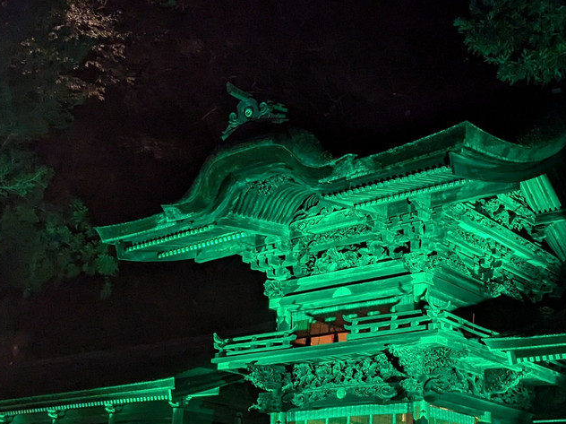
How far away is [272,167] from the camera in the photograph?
46.5 ft

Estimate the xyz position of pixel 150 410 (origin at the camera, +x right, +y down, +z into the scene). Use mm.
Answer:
(-3283, 4915, 19780)

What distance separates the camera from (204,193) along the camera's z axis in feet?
49.1

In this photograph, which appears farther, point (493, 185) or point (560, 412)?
point (560, 412)

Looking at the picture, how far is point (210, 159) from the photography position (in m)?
14.8

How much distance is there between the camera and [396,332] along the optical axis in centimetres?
1348

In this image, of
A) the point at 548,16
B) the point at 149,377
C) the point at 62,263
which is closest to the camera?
the point at 548,16

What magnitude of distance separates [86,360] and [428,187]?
15.2 meters

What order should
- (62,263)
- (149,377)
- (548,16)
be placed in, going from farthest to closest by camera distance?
1. (62,263)
2. (149,377)
3. (548,16)

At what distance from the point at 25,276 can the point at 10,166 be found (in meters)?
9.28

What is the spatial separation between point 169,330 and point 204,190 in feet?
39.6

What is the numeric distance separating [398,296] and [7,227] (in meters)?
13.3

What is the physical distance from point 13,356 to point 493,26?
73.1 ft

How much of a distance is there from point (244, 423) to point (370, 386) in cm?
673

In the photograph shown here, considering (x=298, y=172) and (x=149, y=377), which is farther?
(x=149, y=377)

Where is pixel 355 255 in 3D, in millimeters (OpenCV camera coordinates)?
(1402, 825, 15070)

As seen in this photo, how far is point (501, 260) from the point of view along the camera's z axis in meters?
15.1

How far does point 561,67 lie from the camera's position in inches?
474

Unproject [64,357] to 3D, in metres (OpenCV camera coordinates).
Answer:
(-6.96, 4.65, 25.80)

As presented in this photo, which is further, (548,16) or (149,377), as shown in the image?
(149,377)

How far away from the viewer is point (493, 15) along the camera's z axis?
12.1 m

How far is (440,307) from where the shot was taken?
1375cm

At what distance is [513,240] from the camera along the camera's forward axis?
15.0 metres
